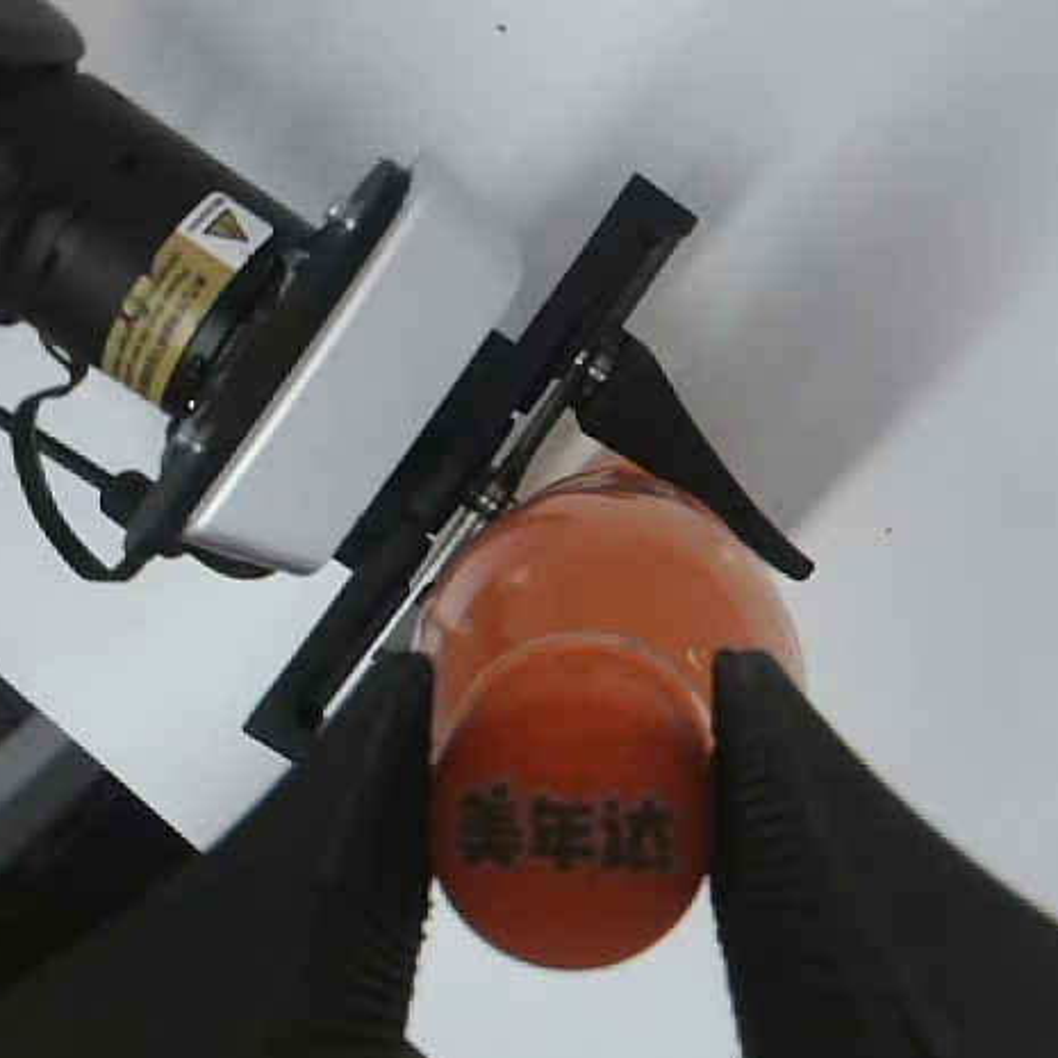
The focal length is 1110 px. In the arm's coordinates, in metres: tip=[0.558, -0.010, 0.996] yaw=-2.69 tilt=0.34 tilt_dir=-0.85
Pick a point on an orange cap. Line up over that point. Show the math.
Orange cap: at (572, 822)
Spot straight below the gripper: (577, 740)
Gap right in the picture ≈ 0.000 m
Gap up in the picture ≈ -0.004 m
Picture right, in the arm's axes = (cos(yaw), sin(yaw)) = (cos(-2.69), sin(-2.69)) = (-0.900, -0.436)
Picture up, in the arm's axes = (-sin(yaw), cos(yaw)) = (0.436, -0.900)
Move = gap right × picture right + gap up × picture up = 0.000 × (-0.900, -0.436) + (-0.004) × (0.436, -0.900) = (-0.002, 0.004) m
Target = tip + move = (0.558, -0.010) + (-0.002, 0.004) = (0.556, -0.006) m
Distance to move = √((-0.002)² + 0.004²) = 0.004 m
Lined up before the move (within 0.02 m)? 0.004 < 0.02, so yes
